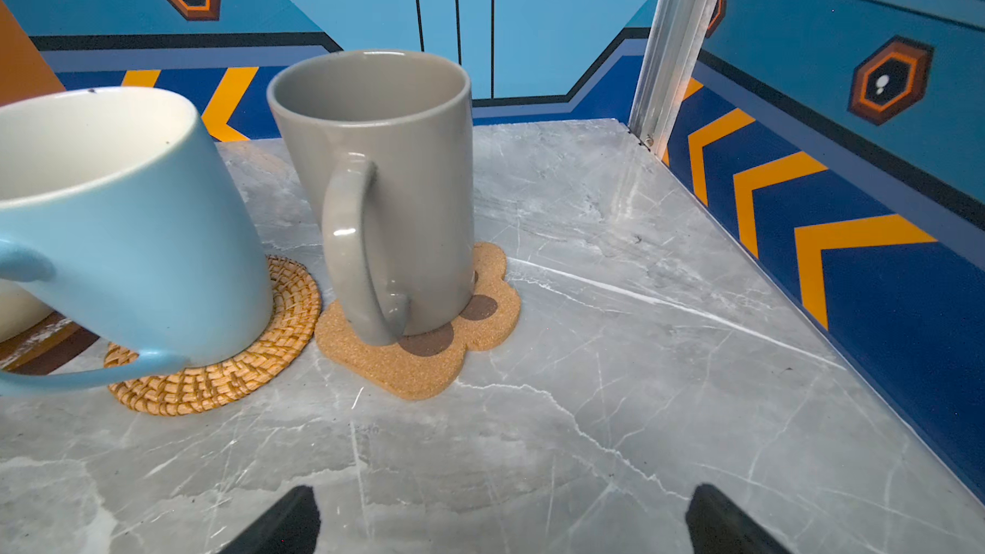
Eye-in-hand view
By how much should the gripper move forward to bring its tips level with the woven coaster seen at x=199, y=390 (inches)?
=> 3.4 inches
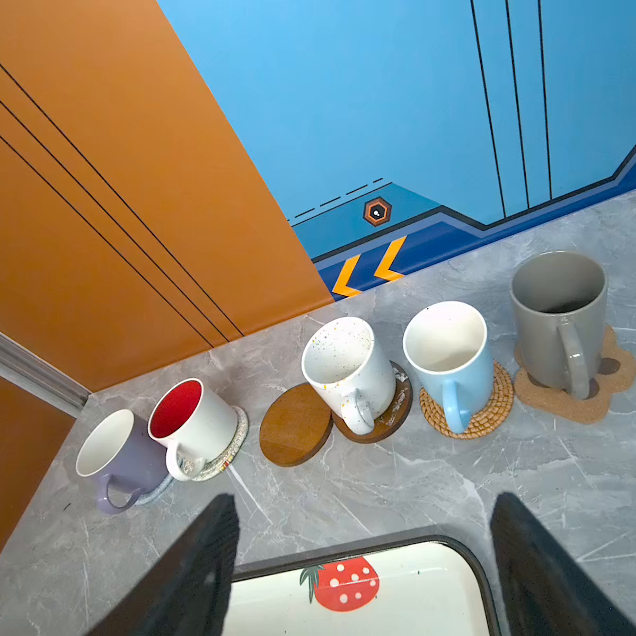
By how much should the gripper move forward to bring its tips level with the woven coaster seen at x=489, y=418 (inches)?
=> 9.2 inches
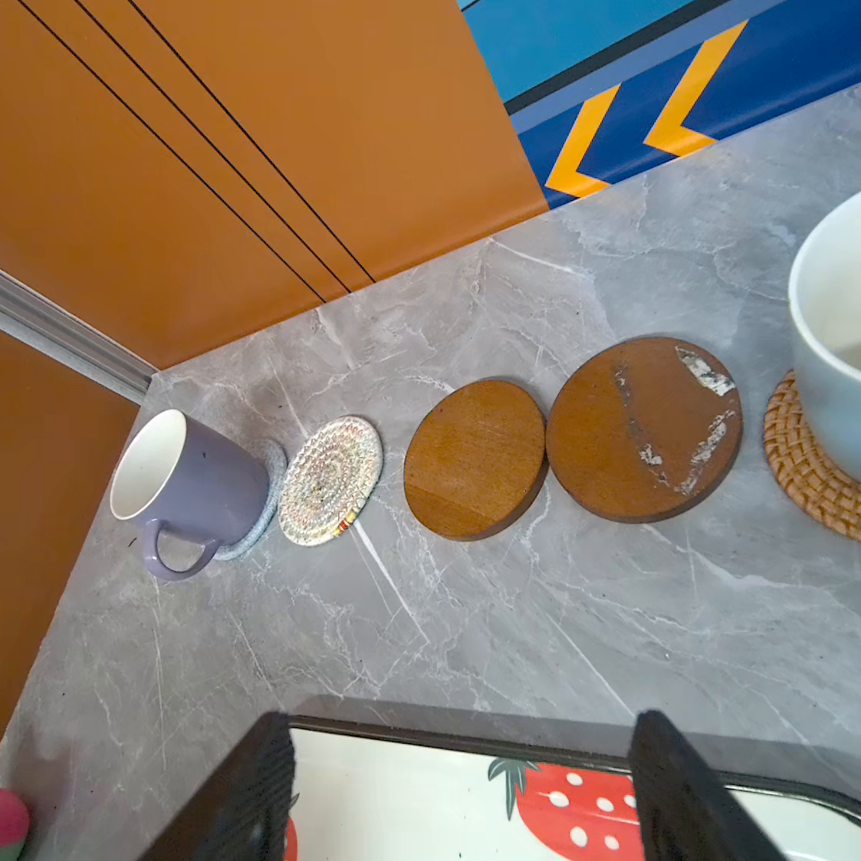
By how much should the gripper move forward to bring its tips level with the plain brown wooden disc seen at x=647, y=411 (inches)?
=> 8.3 inches
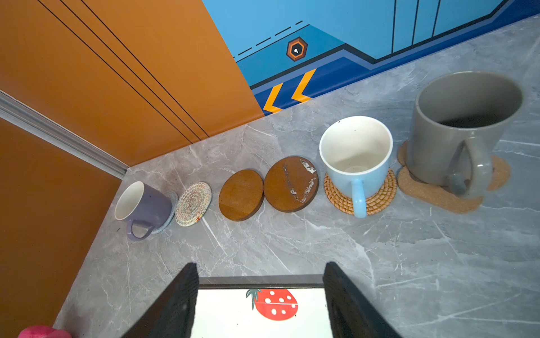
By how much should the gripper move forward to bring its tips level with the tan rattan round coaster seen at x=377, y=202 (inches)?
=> 6.6 inches
